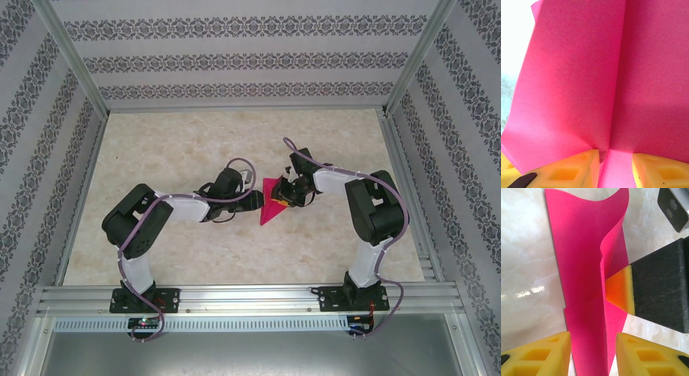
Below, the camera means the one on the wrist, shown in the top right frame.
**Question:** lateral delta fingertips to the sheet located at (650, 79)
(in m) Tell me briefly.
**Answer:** About 0.014 m to the right, I think.

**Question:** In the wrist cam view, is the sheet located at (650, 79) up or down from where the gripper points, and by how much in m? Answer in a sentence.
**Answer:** Go 0.048 m up.

